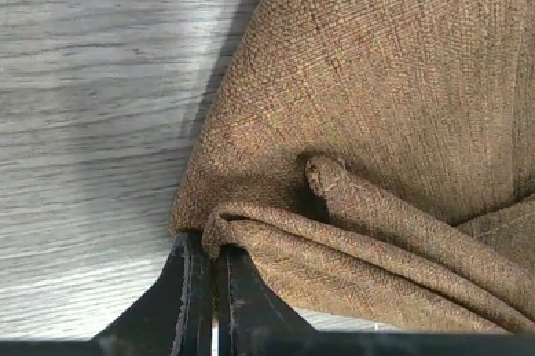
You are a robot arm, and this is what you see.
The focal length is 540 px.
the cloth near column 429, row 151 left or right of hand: Right
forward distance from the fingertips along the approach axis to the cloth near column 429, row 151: 29 mm
